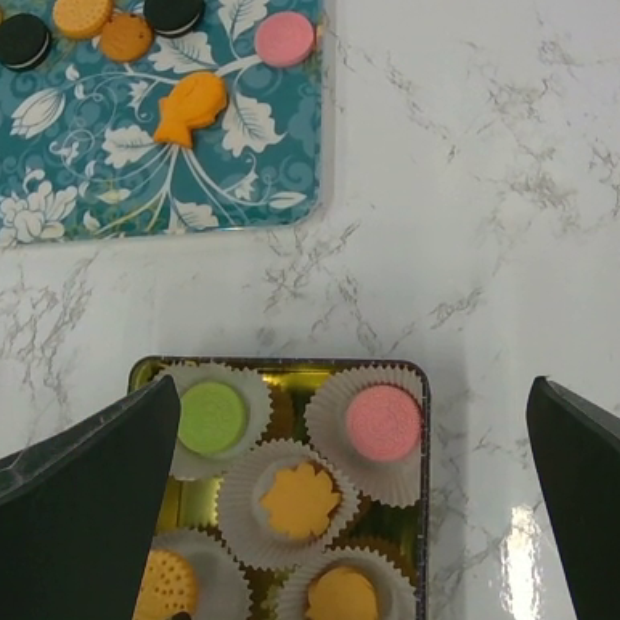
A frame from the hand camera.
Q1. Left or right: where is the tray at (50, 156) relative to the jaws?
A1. Left

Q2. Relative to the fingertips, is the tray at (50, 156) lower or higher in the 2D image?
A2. Higher

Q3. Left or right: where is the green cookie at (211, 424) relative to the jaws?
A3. Left

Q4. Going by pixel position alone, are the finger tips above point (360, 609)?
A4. Yes

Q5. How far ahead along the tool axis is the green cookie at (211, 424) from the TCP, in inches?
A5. Around 4.6 in

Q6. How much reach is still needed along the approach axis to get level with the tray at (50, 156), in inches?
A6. Around 12.2 in

